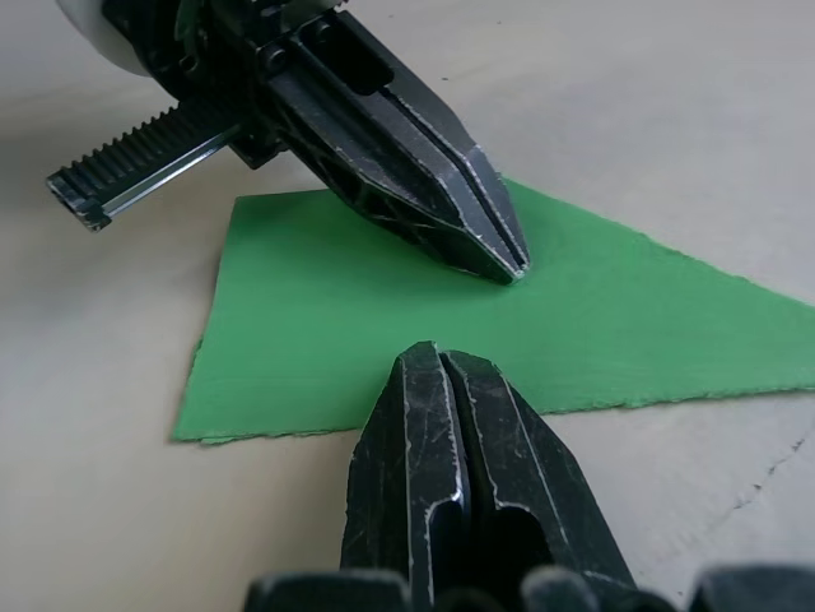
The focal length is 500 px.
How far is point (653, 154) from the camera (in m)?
0.15
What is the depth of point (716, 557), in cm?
8.4
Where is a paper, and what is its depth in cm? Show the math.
Position in the image: (618, 319)
Endpoints: (209, 320), (737, 277)
Apparent span = sqrt((737 - 209)^2 + (320 - 277)^2) = 530 px
Real span: about 13.0 cm
Distance = focal length * real span / apparent span = 500 * 13.0 / 530 = 12.3 cm
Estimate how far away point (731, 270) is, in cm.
11.7
